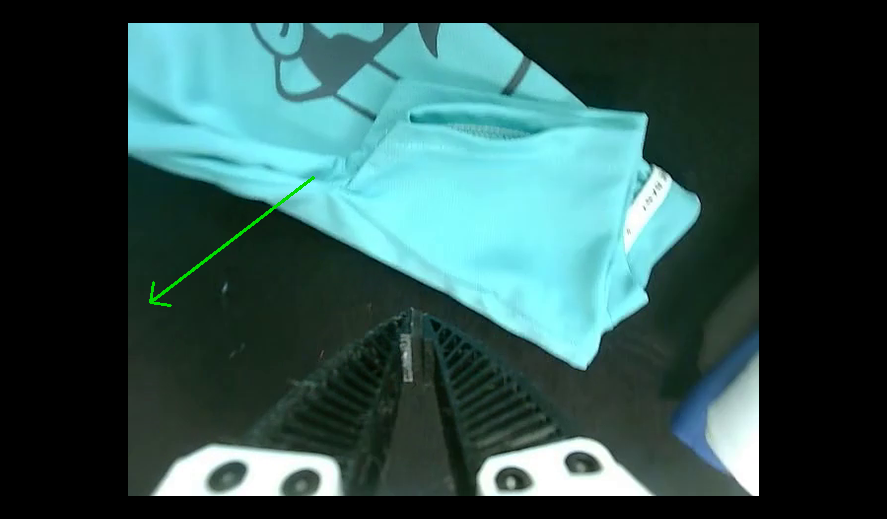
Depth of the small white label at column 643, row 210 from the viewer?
Around 222 mm.
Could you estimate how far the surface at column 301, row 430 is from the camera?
Around 85 mm.
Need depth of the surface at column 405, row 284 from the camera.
Around 231 mm.
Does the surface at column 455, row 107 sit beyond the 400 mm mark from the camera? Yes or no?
No.
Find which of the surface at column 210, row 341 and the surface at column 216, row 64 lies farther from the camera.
The surface at column 210, row 341.
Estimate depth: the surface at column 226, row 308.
Around 228 mm.
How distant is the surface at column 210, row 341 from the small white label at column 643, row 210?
Around 231 mm.
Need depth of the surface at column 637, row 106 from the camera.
Around 213 mm.
